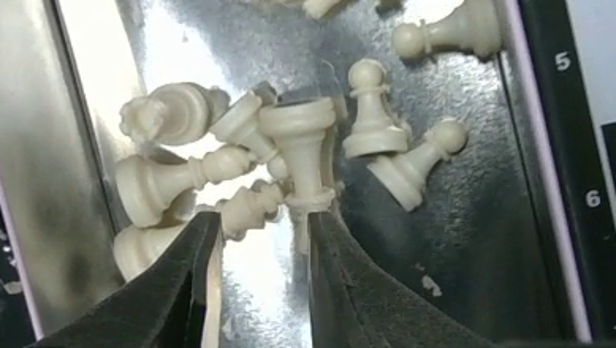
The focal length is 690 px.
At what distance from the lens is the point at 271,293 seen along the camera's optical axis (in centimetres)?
19.0

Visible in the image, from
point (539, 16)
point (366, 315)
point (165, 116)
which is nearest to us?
point (366, 315)

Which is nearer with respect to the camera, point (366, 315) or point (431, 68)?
point (366, 315)

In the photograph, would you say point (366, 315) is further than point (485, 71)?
No

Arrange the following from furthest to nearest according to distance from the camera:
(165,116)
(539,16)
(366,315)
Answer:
(165,116) > (539,16) > (366,315)

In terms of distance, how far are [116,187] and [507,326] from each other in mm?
112

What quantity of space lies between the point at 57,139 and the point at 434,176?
0.100 meters

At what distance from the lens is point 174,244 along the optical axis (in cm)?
12.0

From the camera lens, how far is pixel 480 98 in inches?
6.66

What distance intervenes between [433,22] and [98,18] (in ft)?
0.301

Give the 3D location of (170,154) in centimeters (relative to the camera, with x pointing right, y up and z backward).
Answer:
(-3.8, 0.5, -18.8)

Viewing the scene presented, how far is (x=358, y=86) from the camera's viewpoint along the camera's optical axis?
0.175 meters

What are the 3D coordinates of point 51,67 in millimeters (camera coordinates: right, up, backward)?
(-71, 29, -185)

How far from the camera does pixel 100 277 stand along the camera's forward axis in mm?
190

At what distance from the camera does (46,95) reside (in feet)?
0.590

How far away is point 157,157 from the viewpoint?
18.8 cm

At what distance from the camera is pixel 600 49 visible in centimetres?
15.3

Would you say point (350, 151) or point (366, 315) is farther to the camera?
point (350, 151)

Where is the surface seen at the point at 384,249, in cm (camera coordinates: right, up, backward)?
(1.9, -1.9, -18.1)

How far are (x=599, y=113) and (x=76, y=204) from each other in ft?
0.437

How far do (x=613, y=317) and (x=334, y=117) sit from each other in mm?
79

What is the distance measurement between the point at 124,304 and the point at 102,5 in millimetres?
120

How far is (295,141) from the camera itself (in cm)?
16.9
